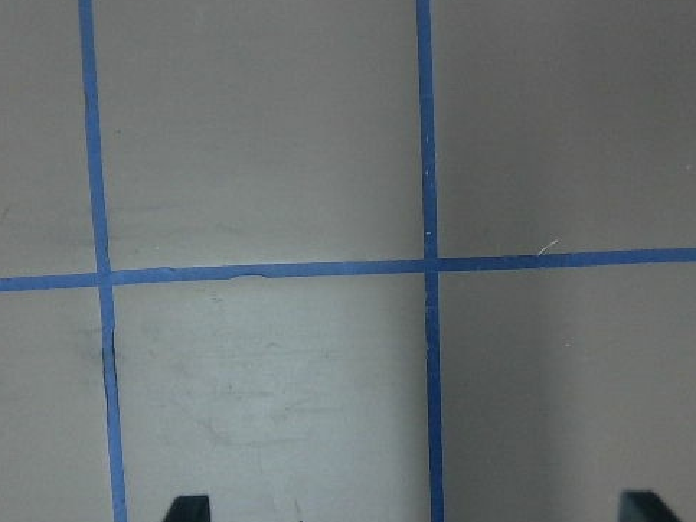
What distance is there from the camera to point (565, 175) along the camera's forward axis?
0.48m

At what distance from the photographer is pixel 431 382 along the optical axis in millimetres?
493

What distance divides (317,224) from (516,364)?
0.18m

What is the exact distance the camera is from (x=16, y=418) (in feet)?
1.66

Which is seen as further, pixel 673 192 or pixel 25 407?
pixel 25 407

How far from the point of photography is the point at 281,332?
494 mm

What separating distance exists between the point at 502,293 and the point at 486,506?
0.532ft

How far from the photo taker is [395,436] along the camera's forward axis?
497 mm

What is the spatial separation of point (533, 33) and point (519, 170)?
96 millimetres

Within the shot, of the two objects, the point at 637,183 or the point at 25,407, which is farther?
the point at 25,407

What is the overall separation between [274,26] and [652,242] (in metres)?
0.31

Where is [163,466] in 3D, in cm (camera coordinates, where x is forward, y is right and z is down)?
(50.6, -13.9, 15.5)

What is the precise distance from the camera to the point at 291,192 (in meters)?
0.49

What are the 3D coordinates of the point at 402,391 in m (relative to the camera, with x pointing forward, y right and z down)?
(0.494, 0.041, 0.097)

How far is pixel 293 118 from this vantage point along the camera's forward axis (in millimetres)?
481

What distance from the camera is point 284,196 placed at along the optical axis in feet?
1.59

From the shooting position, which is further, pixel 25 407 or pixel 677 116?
pixel 25 407

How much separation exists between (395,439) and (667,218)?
256 mm

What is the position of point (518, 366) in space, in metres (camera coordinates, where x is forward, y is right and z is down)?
(0.489, 0.126, 0.078)

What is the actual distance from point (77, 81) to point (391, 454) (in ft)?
1.17

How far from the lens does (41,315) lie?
0.50m
